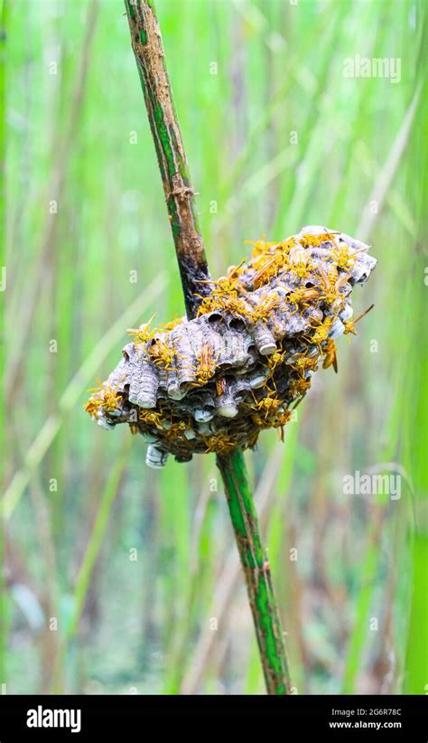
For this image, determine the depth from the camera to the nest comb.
29.6 cm
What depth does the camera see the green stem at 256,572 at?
32.4 cm
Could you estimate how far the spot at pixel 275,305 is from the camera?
30.1 cm
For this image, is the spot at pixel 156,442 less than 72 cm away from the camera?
yes
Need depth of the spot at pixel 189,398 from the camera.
30.0 cm
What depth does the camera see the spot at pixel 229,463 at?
31.4 cm
